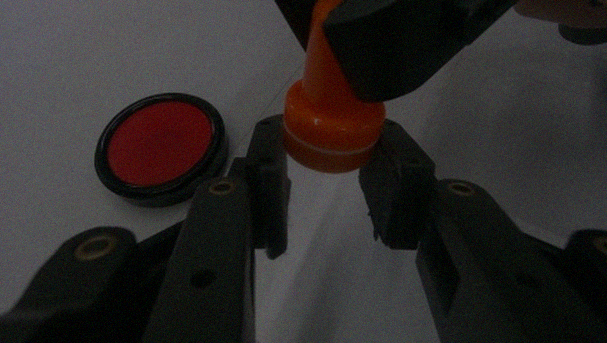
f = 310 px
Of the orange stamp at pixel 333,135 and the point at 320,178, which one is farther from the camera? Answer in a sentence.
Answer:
I think the point at 320,178.
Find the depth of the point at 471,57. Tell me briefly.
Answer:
Approximately 212 millimetres.
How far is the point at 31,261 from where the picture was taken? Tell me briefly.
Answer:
148 millimetres, roughly.
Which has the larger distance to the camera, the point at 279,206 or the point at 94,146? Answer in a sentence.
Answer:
The point at 94,146 is the farther one.
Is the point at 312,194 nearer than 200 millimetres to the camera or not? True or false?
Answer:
True.
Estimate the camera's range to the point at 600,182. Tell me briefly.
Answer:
Looks like 160 millimetres.
